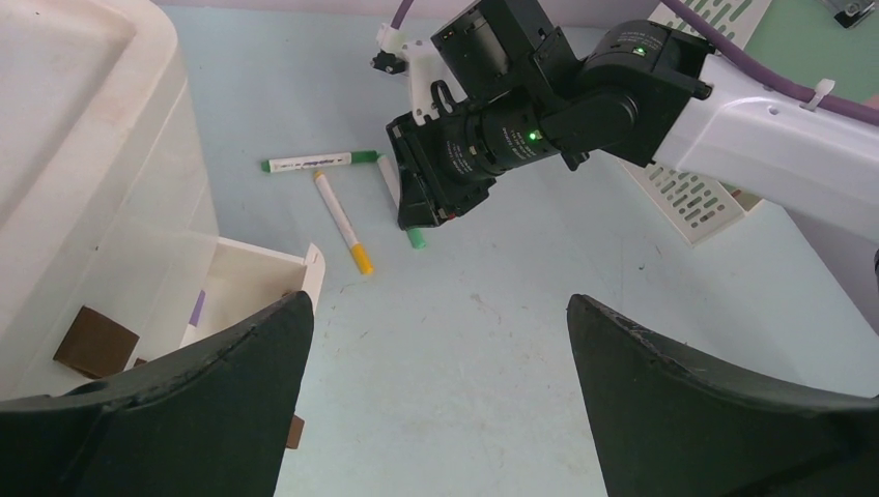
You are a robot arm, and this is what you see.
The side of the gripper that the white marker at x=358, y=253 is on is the left.
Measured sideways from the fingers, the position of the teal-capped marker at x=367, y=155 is 8.1 cm to the left.
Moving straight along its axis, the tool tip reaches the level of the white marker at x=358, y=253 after 19.6 cm.
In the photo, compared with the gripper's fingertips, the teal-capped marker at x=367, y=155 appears higher.
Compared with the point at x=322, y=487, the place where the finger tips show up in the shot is higher.
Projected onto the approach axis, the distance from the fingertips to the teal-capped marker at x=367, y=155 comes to 31.8 cm.
